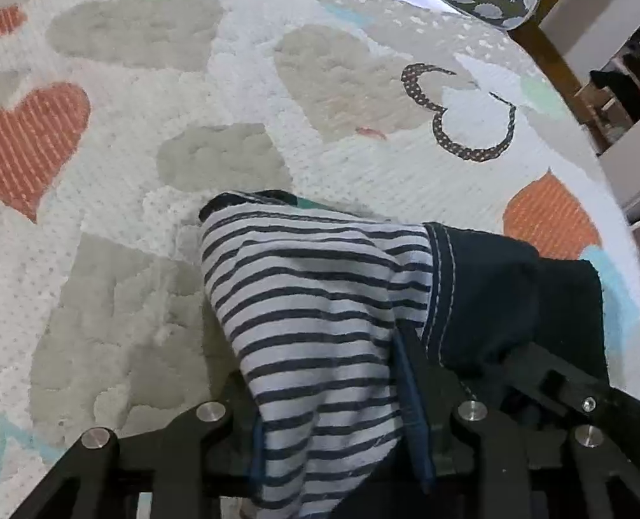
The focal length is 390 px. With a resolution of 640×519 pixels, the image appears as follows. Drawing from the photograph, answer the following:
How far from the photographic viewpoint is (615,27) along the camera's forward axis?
1567 millimetres

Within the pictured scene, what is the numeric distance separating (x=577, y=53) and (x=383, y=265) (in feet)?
9.176

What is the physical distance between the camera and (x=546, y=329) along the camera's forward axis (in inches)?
5.29

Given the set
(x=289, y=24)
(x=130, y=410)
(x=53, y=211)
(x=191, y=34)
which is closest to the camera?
(x=130, y=410)

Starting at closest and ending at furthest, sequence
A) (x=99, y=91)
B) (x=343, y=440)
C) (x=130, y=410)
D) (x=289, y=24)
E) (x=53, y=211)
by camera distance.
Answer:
(x=343, y=440) < (x=130, y=410) < (x=53, y=211) < (x=99, y=91) < (x=289, y=24)

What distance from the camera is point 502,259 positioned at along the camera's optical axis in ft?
0.454

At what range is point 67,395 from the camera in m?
0.117

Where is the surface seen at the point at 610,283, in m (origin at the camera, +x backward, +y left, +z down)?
(-0.248, -0.229, 0.023)

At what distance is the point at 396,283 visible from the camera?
0.419 ft

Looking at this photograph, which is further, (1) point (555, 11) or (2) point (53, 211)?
(1) point (555, 11)

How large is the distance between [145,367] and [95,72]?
0.564 ft

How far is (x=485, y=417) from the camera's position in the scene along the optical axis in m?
0.074

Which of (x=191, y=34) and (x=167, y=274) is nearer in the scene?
(x=167, y=274)

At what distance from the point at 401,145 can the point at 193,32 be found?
0.533 ft

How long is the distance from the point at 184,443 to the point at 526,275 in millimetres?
131

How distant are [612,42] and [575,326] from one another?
259.8 cm

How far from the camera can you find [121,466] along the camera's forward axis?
66 millimetres

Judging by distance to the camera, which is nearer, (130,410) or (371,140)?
(130,410)

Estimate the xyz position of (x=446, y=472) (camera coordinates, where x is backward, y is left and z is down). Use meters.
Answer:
(-0.064, -0.023, 0.041)

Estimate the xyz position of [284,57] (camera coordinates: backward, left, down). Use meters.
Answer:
(-0.242, 0.026, -0.138)

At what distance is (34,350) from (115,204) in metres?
0.074

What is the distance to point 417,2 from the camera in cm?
38.6

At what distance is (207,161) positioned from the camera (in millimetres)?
185
